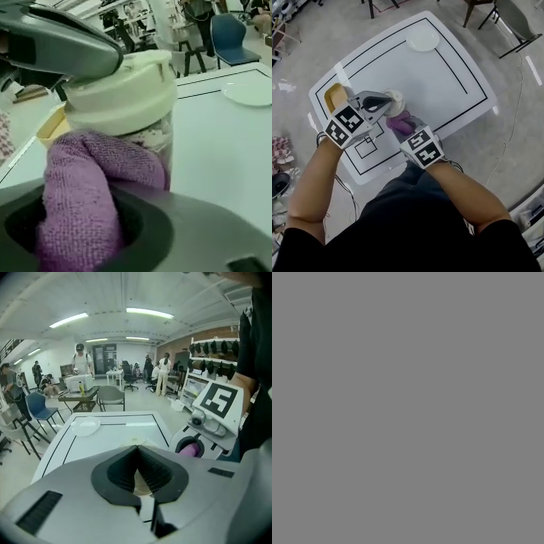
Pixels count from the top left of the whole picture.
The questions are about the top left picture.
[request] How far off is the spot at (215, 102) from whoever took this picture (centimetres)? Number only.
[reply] 38.2
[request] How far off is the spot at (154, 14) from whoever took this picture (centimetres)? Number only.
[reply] 264.1
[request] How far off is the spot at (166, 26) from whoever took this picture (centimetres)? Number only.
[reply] 281.9
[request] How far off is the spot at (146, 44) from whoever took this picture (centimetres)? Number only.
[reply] 265.9
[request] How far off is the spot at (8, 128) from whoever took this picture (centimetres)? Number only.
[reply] 151.9
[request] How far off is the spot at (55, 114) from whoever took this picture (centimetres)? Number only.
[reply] 45.0
